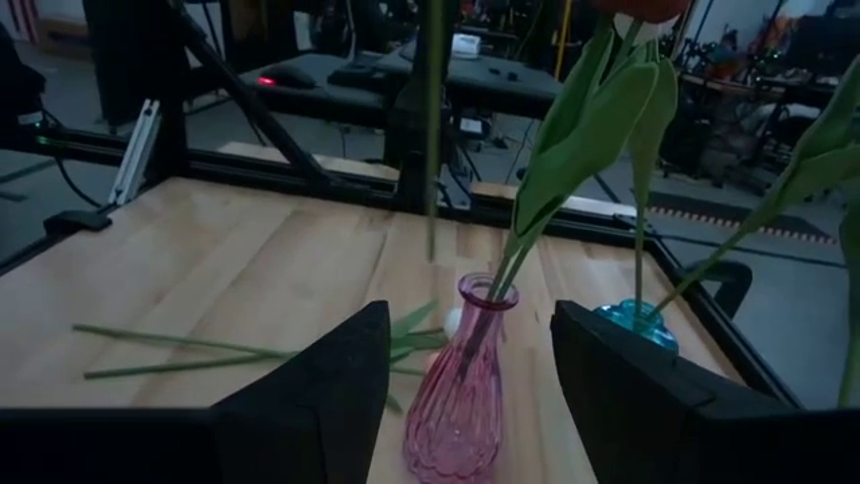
(1) Towing the red vase @ 452,441 and the broad green leaf @ 405,324 away from the lens together, is the red vase @ 452,441 the trailing one?
Solution: Yes
(2) With image rows numbered from the top starting at zero, is the row number of the broad green leaf @ 405,324 larger than that of the red vase @ 452,441?
Solution: No
(3) To make 'the broad green leaf @ 405,324 is ___ the camera than the red vase @ 452,441' false, which would you put in the blank, farther from or closer to?
Solution: Closer to
